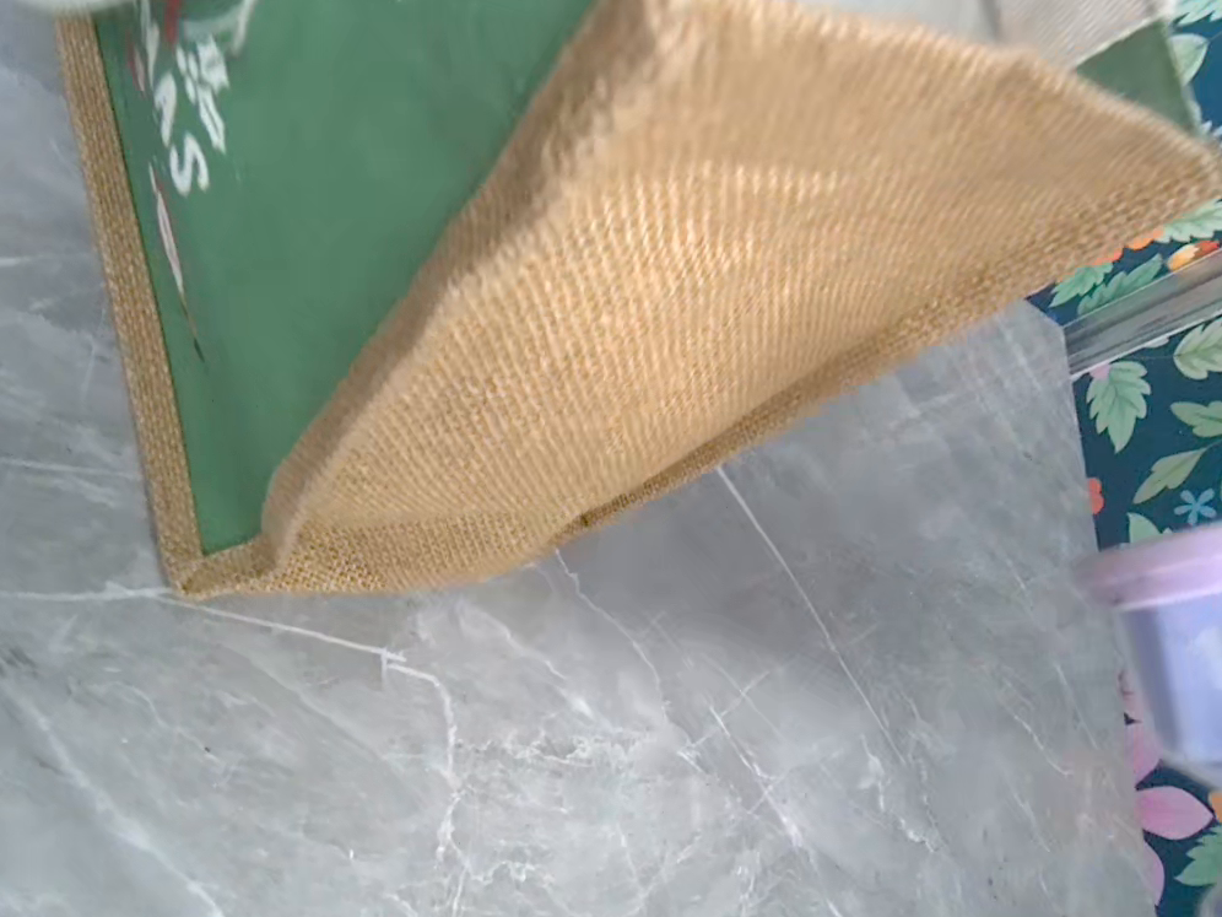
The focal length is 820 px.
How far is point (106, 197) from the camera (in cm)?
28.0
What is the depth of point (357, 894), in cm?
27.5
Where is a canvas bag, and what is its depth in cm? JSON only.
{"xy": [574, 135], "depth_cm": 10.1}
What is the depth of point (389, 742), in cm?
29.3
